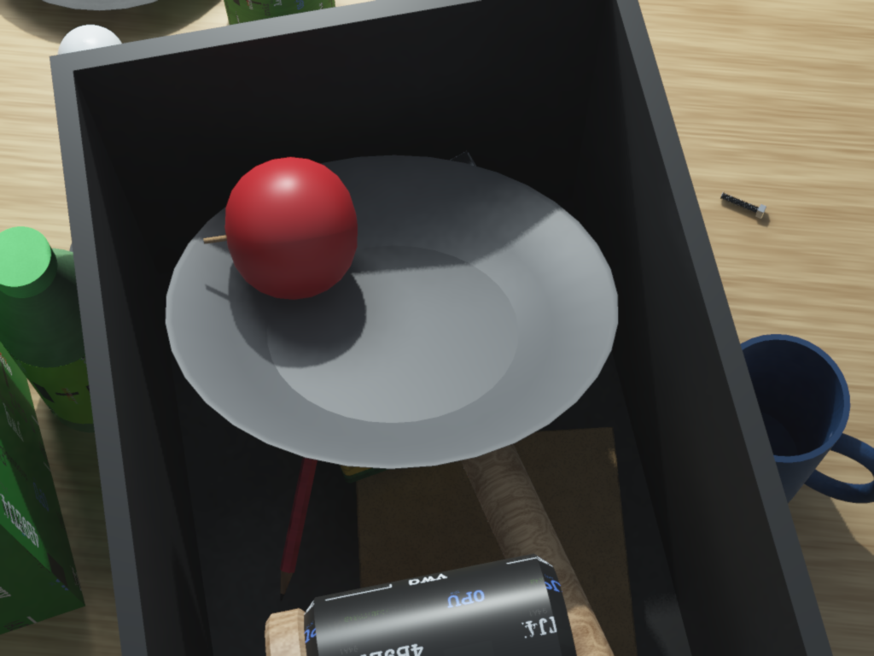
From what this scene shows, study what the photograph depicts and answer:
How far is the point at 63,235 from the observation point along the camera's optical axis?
0.878m

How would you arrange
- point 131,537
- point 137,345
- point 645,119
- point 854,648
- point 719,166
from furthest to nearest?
1. point 719,166
2. point 854,648
3. point 137,345
4. point 645,119
5. point 131,537

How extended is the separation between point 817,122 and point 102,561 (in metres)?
0.482

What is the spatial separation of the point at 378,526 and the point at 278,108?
208 mm

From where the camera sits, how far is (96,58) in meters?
0.666

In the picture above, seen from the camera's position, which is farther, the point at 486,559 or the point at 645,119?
the point at 486,559

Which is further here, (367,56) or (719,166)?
(719,166)

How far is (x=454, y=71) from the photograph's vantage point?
2.387 ft

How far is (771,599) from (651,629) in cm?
19.1

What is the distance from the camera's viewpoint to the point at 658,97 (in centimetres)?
65.8

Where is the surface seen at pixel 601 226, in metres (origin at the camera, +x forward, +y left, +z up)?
(0.810, -0.087, 0.054)

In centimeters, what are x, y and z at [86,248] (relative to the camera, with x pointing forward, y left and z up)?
(63.2, 14.5, 3.3)

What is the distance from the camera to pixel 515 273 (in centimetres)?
70.8

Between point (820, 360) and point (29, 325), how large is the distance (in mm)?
379

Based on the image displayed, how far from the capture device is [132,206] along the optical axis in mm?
786

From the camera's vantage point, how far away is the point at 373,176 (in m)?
0.737

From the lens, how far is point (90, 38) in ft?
2.893
